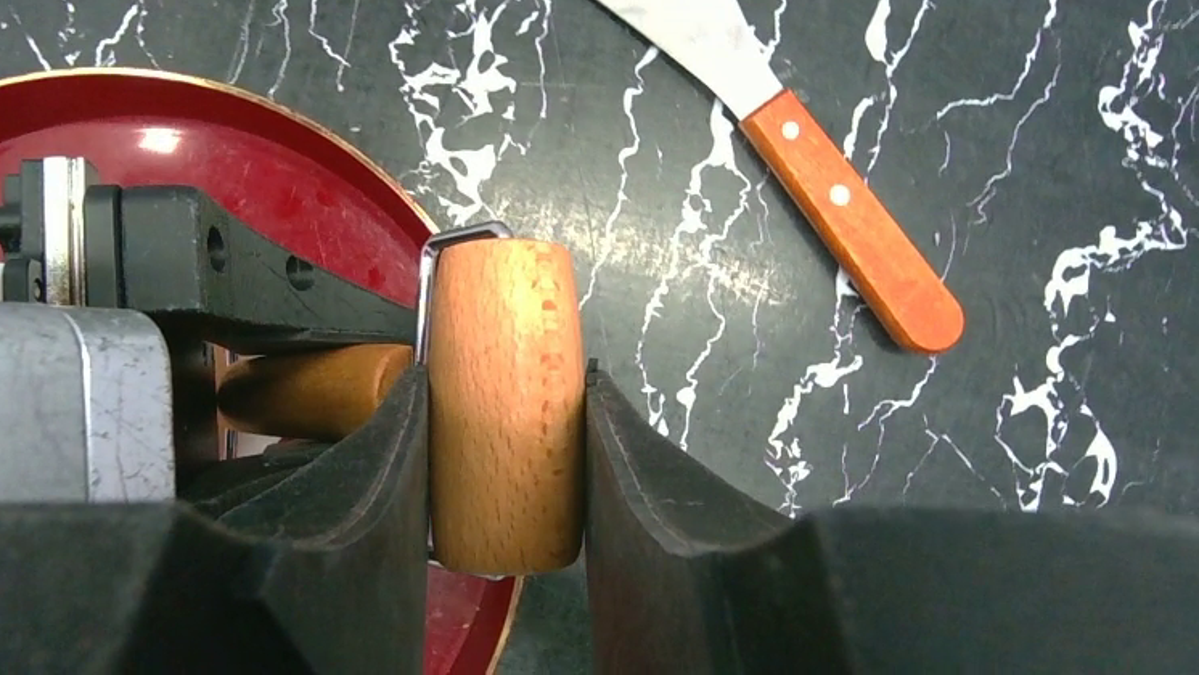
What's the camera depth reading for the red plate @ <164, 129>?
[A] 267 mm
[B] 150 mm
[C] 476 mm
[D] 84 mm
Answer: [A]
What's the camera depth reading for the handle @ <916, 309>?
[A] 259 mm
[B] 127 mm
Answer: [A]
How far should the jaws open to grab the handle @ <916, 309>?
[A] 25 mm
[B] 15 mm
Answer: [A]
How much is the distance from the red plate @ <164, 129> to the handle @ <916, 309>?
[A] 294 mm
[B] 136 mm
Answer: [A]
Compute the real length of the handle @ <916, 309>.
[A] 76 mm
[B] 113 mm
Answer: [B]
